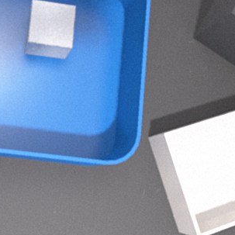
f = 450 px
From this vantage point, how far off is the block at [50, 29]? A rough figure will do. 37 cm
What is the direct line distance between the block at [50, 29] and the tray at [225, 165]? A rough figure will do. 21 cm
What depth does the camera see the tray at [225, 165] at? A rough figure will do. 45 cm
What's the camera depth reading for the point at [60, 181]? A rough figure will do. 40 cm
Roughly how far is the point at [60, 181] from the point at [151, 64] in the actual scene? A rough figure will do. 14 cm
Tell me the distance from the viewpoint to the point at [90, 14]. A rough figure will do. 43 cm
